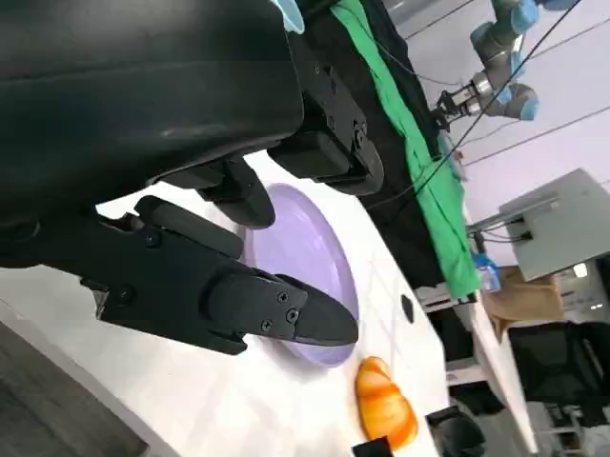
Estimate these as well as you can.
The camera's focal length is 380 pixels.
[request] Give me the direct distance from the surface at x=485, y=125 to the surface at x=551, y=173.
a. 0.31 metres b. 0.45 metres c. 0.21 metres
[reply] b. 0.45 metres
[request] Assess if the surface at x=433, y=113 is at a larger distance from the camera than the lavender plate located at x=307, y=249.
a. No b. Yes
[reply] b. Yes
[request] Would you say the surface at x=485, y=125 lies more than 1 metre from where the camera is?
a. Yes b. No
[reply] a. Yes
